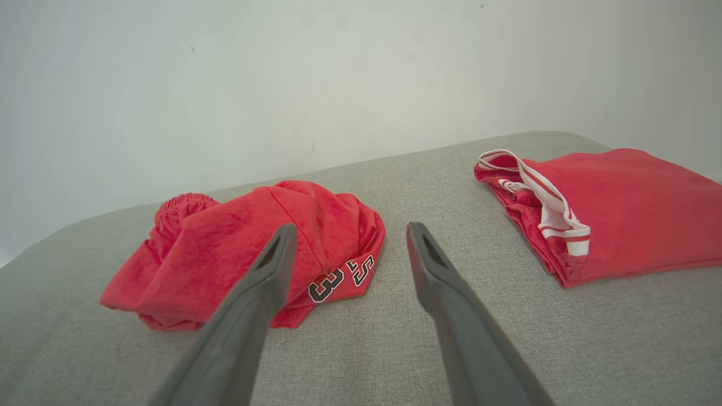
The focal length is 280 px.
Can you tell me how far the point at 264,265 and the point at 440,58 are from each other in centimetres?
58.6

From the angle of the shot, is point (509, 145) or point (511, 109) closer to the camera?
point (509, 145)

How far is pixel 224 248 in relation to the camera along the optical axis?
0.610 ft

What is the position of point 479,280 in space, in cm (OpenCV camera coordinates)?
(9.2, 4.4, 21.5)

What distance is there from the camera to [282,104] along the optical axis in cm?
58.8

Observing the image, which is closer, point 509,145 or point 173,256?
point 173,256

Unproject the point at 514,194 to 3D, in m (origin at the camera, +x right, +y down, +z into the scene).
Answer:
(0.148, -0.028, 0.266)

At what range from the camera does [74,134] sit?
2.086 ft

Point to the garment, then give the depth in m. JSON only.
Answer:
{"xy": [249, 247], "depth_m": 0.191}

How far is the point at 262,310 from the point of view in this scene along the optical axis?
0.252ft

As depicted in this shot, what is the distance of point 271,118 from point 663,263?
0.639 meters

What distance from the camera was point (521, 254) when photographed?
8.90 inches

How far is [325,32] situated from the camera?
518mm

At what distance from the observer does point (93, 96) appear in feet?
1.940

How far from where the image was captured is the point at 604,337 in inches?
6.60

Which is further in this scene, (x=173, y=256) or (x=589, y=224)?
(x=589, y=224)

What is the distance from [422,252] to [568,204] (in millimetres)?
194

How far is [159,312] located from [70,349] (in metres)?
0.165
